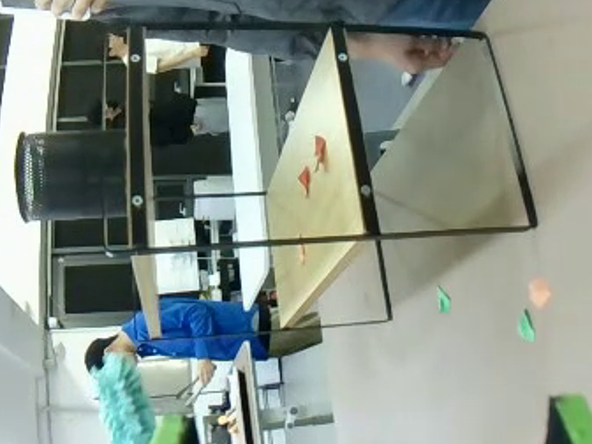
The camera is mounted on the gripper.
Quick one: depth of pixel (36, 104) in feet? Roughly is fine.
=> 15
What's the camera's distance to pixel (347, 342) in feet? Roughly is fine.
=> 4
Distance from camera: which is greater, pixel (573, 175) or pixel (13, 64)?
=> pixel (13, 64)
